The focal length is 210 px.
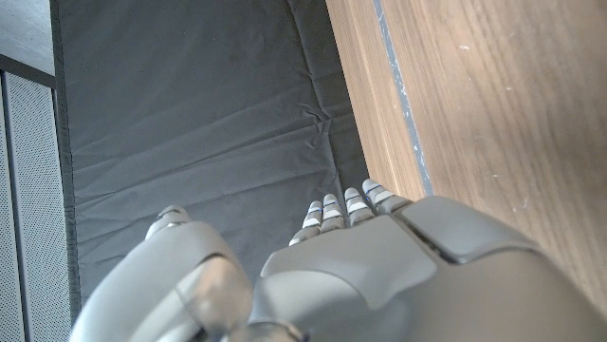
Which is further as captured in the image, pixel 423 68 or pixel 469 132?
pixel 423 68

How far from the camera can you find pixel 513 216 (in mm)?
134

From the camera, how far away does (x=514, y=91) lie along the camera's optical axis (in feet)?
0.382

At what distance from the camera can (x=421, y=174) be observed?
0.794 ft

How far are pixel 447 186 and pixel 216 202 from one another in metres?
0.501

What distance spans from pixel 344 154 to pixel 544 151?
0.404m

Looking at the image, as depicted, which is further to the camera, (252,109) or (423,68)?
(252,109)

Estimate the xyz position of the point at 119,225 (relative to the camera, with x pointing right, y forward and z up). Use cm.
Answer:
(-49.6, 58.5, -12.4)

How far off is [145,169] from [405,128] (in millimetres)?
650

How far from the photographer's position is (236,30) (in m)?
0.588

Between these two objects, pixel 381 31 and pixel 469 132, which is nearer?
pixel 469 132

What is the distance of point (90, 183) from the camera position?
2.012 feet

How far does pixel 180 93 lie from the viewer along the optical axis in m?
0.595

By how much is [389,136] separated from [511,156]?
7.61 inches

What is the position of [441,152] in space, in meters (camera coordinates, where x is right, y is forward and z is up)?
(0.132, 0.196, 0.021)

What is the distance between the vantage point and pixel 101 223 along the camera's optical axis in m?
0.594

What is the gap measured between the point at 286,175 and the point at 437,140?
36.9cm

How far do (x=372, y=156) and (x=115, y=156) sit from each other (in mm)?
703

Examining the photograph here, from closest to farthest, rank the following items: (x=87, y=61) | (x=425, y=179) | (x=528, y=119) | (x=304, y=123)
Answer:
(x=528, y=119), (x=425, y=179), (x=304, y=123), (x=87, y=61)

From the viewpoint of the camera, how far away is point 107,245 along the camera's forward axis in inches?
22.97

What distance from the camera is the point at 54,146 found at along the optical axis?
112.9 centimetres

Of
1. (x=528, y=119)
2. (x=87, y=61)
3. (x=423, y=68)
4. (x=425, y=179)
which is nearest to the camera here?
(x=528, y=119)

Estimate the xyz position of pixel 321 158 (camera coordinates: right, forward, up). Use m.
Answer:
(0.056, 0.518, 0.042)
